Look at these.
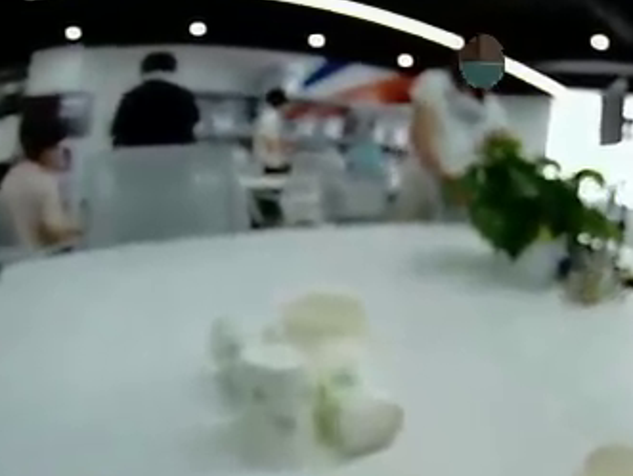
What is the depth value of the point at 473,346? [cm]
49
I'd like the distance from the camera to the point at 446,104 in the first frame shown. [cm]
156
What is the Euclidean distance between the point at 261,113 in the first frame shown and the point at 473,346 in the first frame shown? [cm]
504
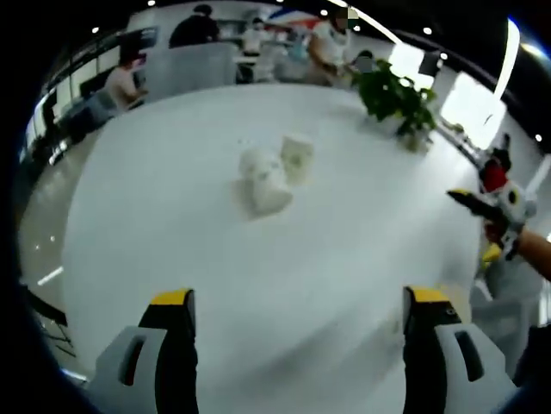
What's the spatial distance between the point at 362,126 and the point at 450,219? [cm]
47
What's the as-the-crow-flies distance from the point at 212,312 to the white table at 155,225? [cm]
16
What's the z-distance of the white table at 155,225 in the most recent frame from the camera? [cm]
22
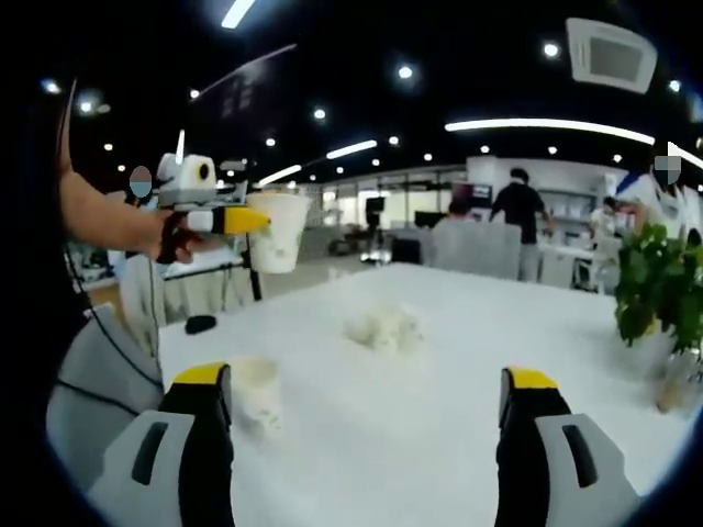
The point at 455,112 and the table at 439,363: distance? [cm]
387
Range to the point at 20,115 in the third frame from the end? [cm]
214
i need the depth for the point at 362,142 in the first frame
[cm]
528
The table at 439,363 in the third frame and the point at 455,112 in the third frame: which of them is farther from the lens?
point at 455,112 in the third frame
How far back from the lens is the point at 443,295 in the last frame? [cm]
76
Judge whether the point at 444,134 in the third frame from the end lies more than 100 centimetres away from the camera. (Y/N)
Y
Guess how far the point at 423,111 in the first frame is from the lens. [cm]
160
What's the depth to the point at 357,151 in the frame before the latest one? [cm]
48
